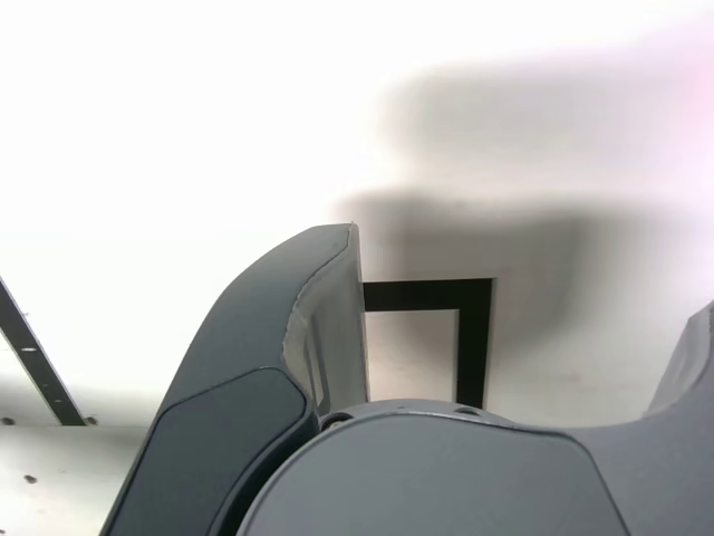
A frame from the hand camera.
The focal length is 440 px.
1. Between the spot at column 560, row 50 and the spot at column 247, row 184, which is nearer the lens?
The spot at column 560, row 50, I think.
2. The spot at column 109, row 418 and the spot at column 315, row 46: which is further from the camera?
The spot at column 109, row 418, I'd say.
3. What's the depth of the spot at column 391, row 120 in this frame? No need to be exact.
Around 18 centimeters.
